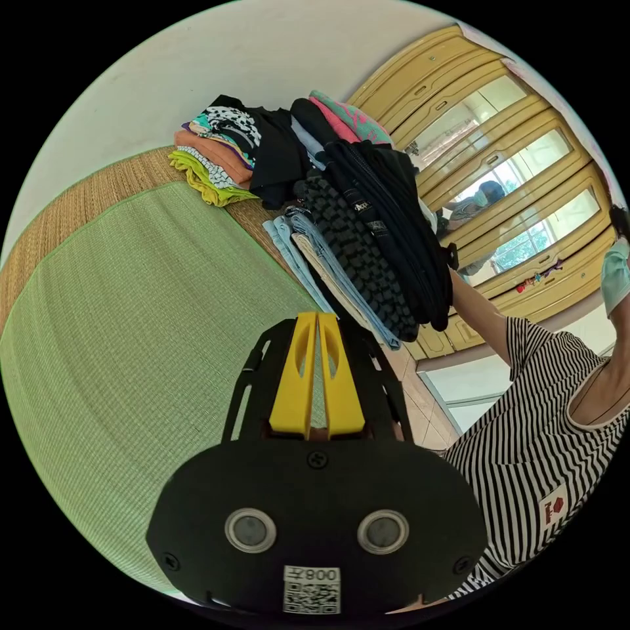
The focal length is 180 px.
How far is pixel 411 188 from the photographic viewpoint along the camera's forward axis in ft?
0.950

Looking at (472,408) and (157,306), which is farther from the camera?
(472,408)

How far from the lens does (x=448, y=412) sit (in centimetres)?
181.1

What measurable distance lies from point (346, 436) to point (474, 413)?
2.702 meters

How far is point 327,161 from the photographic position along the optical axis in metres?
0.292

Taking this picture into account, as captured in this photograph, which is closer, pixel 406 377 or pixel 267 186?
pixel 267 186

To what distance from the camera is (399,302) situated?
37.4cm

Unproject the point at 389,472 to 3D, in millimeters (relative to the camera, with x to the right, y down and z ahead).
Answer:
(21, 46, 42)

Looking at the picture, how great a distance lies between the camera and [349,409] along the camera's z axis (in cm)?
6.7

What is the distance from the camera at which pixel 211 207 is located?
15.94 inches

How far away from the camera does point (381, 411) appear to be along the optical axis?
6.6cm

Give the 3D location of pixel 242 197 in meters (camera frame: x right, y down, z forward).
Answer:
(-0.227, -0.358, 0.447)

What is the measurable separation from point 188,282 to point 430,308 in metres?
0.516

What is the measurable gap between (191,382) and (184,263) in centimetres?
24.9

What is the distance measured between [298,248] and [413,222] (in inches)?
11.29

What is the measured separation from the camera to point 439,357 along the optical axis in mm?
1575

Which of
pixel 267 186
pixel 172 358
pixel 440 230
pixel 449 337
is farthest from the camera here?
pixel 449 337

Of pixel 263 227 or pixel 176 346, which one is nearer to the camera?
pixel 176 346

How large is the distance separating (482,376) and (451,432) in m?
1.105

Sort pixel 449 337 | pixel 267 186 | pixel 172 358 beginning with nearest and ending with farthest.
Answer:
pixel 172 358, pixel 267 186, pixel 449 337

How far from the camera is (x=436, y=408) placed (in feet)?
5.617

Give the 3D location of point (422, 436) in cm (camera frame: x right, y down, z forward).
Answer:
(101.6, 115.5, 145.3)

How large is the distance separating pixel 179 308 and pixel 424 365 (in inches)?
77.01
